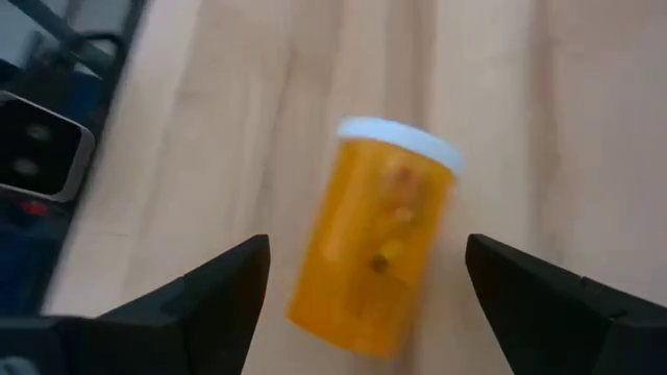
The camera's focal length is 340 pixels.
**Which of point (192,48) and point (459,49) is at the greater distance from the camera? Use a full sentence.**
Of point (192,48) and point (459,49), the more distant from the viewpoint is point (192,48).

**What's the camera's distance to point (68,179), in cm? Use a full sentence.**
The distance from the camera to point (68,179) is 17.7 cm.

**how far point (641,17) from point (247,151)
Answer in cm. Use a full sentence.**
The Euclidean distance from point (641,17) to point (247,151) measures 17.5 cm.

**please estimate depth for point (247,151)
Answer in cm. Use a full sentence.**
The image puts point (247,151) at a depth of 16.6 cm.

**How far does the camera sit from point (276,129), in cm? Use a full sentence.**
Along the camera's viewing axis, point (276,129) is 16.5 cm out.

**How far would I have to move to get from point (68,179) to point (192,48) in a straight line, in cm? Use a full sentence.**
In the real scene, point (68,179) and point (192,48) are separated by 9.9 cm, point to point.

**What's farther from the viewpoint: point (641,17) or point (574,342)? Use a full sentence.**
Of point (641,17) and point (574,342), the more distant from the viewpoint is point (641,17).

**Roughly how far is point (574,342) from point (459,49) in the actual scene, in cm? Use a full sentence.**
The 3D distance between point (574,342) and point (459,49) comes to 12.7 cm.

